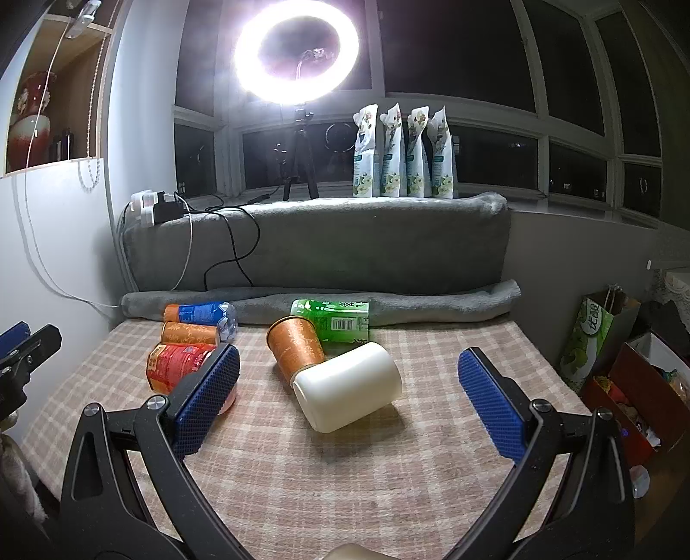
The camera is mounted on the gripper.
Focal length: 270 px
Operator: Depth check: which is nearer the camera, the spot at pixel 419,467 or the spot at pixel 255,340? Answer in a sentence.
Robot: That would be the spot at pixel 419,467.
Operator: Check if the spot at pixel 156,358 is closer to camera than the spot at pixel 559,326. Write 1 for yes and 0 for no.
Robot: 1
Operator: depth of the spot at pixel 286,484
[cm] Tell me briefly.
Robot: 18.0 cm, roughly.
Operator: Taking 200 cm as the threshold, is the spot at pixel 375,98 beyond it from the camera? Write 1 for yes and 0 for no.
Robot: 0
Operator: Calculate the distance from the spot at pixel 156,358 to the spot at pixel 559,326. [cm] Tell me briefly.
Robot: Just about 79.7 cm.
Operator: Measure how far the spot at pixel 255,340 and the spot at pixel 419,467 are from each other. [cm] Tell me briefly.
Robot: 31.6 cm or so.
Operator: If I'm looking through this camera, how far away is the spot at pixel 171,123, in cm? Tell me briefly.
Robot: Around 63.4 cm.
